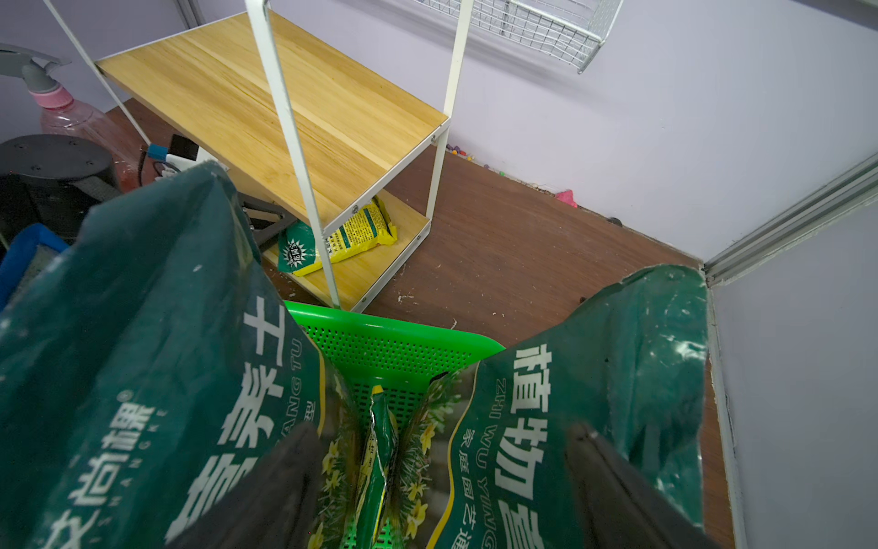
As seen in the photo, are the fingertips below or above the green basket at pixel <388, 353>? below
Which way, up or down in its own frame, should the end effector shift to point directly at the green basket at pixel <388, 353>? down
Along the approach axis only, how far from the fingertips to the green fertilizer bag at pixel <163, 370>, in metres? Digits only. 0.017
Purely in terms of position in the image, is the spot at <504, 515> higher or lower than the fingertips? lower
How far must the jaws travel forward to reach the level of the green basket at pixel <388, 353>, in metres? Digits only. 0.213
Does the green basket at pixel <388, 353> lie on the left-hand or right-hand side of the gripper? left
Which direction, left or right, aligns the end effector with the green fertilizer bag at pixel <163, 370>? left
